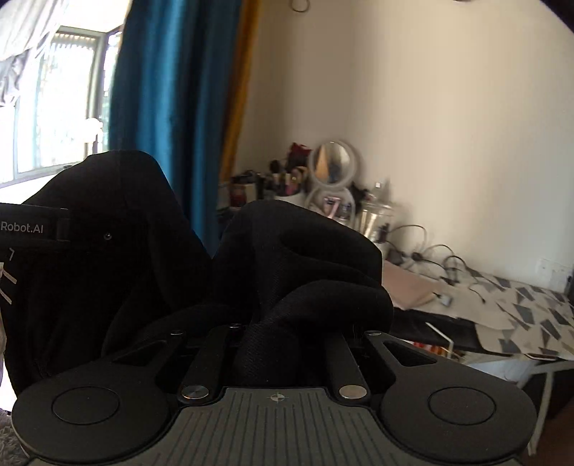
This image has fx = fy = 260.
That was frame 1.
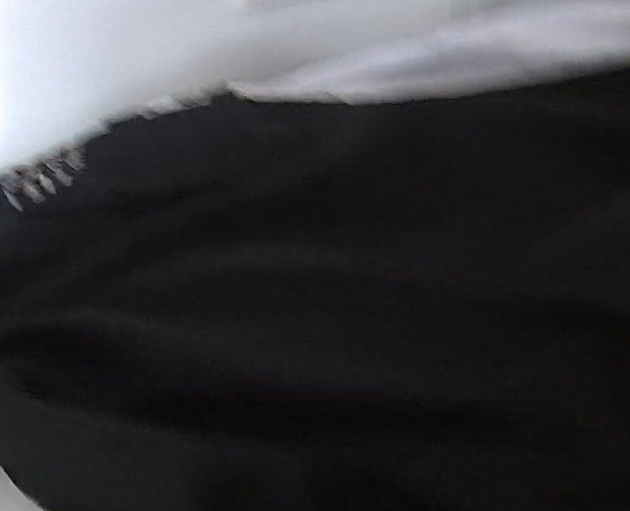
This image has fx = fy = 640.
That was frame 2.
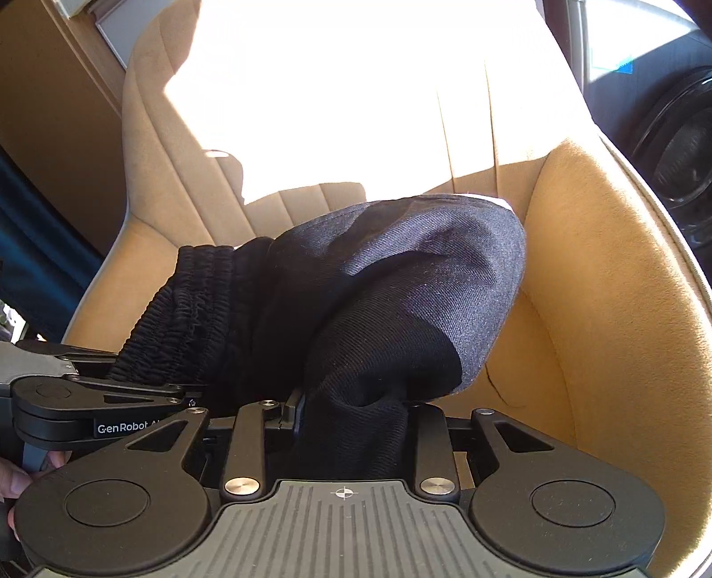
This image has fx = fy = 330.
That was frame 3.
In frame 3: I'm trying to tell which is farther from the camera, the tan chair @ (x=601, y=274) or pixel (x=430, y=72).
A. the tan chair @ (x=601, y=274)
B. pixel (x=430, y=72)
B.

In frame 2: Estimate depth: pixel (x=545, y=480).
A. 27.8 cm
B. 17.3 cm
B.

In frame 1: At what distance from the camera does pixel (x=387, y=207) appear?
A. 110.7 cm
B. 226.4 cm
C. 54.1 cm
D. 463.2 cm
A.

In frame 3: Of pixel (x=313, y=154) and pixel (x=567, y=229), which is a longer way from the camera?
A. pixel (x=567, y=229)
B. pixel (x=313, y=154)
B.

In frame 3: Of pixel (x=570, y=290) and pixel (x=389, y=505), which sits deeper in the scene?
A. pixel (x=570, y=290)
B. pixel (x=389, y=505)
A.

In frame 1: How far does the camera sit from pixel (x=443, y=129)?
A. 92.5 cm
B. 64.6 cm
A.

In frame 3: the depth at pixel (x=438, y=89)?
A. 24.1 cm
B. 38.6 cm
A.

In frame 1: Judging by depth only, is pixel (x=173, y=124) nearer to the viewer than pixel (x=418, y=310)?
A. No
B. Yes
B.

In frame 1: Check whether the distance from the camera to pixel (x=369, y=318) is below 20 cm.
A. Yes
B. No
A.

